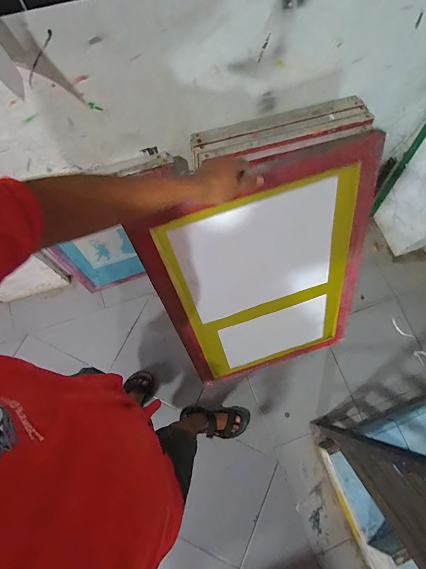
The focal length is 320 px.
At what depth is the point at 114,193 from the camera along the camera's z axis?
38.7 centimetres

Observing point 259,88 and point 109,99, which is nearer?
point 109,99

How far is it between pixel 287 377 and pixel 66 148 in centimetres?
114.2

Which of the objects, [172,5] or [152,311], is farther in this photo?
[152,311]

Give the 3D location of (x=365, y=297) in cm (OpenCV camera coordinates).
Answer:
(71.7, 6.0, 150.6)

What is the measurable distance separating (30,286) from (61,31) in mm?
1038

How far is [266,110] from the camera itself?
889 millimetres

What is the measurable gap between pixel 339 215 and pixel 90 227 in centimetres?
49.0

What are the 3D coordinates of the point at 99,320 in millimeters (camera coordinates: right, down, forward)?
(-505, 162, 1426)

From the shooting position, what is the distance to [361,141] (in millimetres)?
548

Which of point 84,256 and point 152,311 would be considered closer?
point 84,256

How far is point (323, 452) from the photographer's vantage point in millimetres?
1265

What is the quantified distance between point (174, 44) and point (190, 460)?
90.9 centimetres

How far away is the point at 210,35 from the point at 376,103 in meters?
0.628

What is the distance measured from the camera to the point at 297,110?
35.59 inches

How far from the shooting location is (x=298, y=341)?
93.8cm

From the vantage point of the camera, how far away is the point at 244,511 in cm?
124.2

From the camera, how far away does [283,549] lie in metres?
1.197

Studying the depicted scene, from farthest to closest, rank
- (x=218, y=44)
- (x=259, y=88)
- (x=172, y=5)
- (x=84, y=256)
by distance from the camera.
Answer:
(x=84, y=256) → (x=259, y=88) → (x=218, y=44) → (x=172, y=5)

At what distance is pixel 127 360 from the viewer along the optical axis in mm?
1381

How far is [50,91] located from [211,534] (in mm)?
1480

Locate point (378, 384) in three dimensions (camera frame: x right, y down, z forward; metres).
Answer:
(0.700, 0.420, 1.350)

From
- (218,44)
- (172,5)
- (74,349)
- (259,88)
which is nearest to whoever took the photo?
(172,5)
